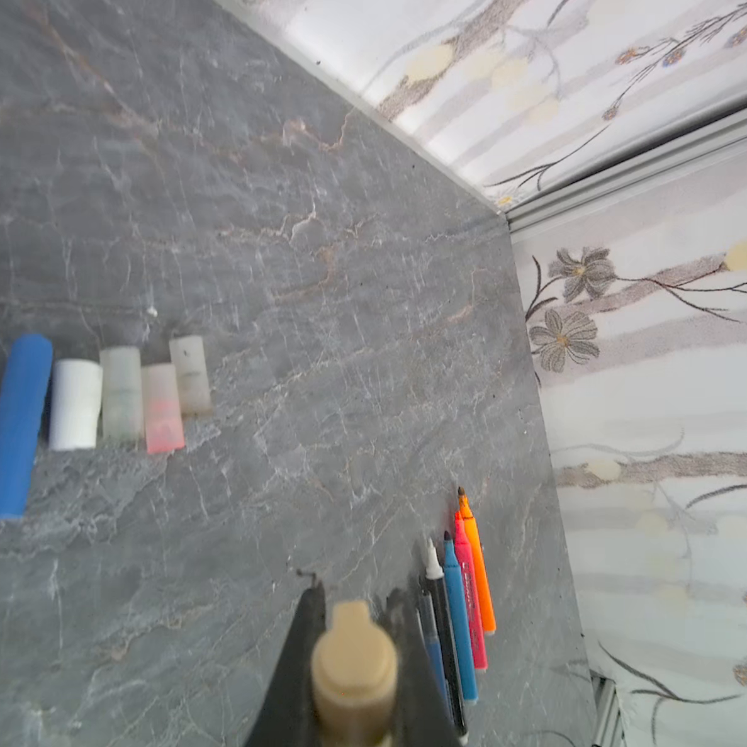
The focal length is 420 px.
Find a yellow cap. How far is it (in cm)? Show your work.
Pixel: (353, 664)
Edges: (311, 673), (396, 673)
Span in the image = 396 − 311 = 85 px
Real span ≈ 1.3 cm
Depth = focal length × real span / span in the image = 420 × 1.3 / 85 = 6.4 cm
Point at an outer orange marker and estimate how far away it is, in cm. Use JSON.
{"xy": [466, 515], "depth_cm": 38.2}
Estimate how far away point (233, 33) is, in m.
0.274
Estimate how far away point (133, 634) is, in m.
0.171
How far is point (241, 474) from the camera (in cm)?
22.2
